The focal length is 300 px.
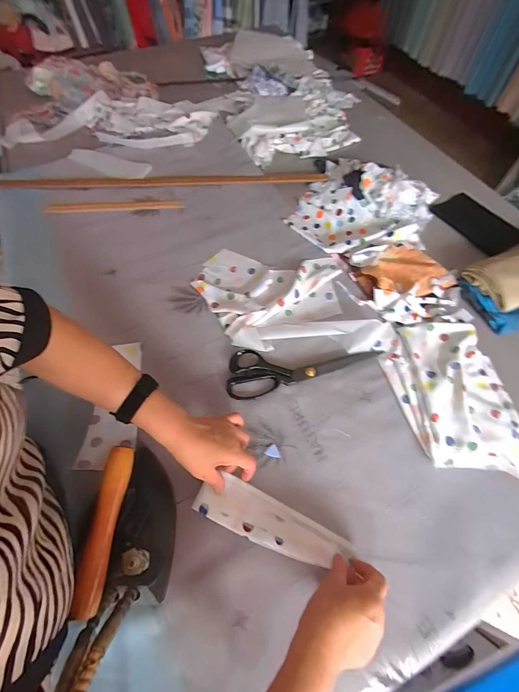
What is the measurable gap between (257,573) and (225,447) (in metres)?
0.182

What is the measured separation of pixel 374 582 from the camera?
366 millimetres

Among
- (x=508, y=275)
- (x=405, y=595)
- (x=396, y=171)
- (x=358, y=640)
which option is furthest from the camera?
(x=396, y=171)

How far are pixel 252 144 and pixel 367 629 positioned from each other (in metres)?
1.125

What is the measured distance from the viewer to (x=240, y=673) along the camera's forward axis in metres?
0.369

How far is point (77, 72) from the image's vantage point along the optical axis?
3.520 feet

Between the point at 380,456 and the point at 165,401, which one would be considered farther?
the point at 380,456

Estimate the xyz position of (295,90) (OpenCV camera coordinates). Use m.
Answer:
(0.130, -0.936, 1.098)

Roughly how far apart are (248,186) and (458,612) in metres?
0.958

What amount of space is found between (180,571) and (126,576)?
7.1 cm

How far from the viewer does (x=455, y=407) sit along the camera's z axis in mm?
522

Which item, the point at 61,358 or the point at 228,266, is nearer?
the point at 61,358

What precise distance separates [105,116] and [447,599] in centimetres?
147.8

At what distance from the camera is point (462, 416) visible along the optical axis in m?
0.515

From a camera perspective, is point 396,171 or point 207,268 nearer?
point 207,268

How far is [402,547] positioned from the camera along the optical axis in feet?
1.428

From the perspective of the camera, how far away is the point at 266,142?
927 millimetres

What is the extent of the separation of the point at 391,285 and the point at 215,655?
67.6 cm

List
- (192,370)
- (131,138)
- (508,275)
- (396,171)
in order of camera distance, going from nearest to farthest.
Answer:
1. (192,370)
2. (508,275)
3. (396,171)
4. (131,138)

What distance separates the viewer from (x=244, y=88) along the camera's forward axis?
1128 mm

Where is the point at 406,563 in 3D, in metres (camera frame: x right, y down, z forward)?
(0.208, 0.308, 0.424)

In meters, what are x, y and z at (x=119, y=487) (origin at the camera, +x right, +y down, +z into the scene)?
(-0.176, 0.178, 0.377)

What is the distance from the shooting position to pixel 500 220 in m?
0.806
